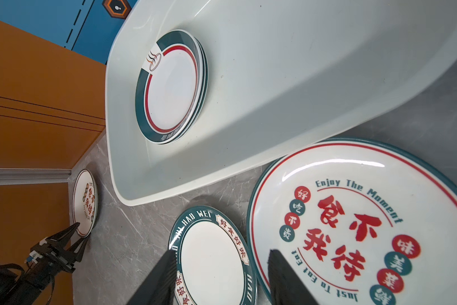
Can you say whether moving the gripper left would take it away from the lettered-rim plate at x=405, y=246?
yes
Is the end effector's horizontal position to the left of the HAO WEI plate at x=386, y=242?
yes
